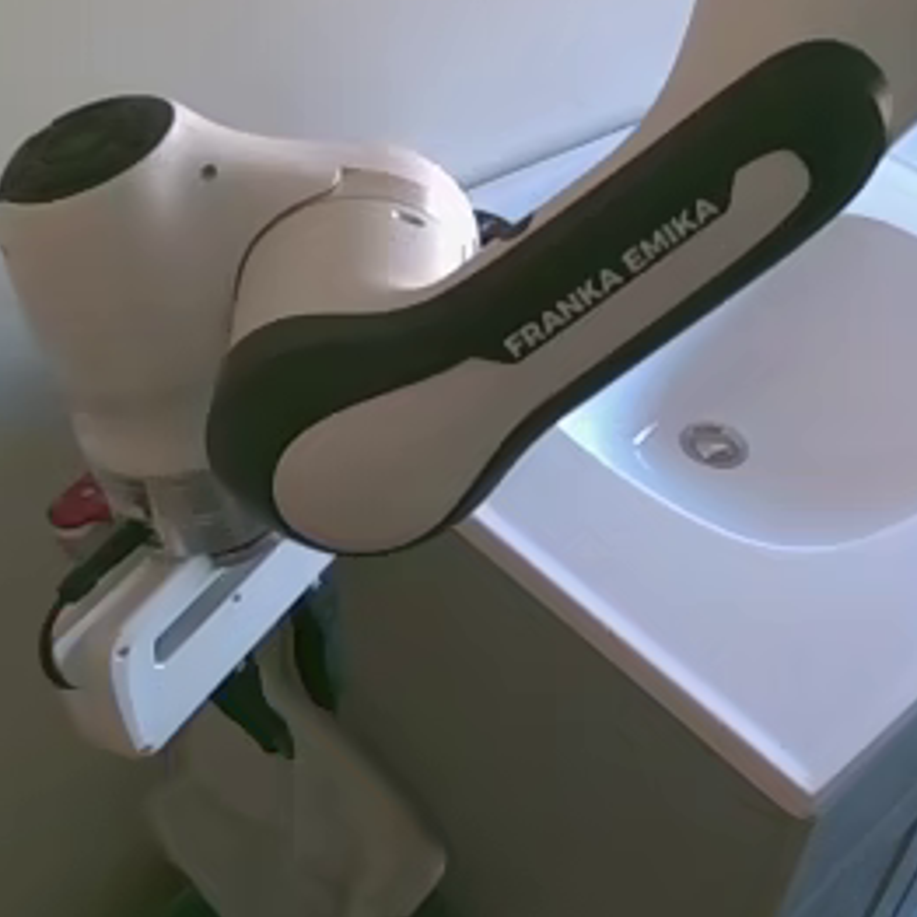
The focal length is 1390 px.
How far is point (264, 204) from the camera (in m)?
0.516
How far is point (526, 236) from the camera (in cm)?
45.1
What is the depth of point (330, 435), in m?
0.452
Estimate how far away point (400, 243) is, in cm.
50.4
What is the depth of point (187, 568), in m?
0.597
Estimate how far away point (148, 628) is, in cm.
58.7
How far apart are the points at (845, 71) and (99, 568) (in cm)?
35.5
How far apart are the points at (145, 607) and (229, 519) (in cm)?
5.1
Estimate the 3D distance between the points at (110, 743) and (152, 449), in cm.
13.8
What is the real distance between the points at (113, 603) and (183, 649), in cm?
4.6
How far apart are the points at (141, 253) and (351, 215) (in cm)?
7.6
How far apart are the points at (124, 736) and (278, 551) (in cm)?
10.8
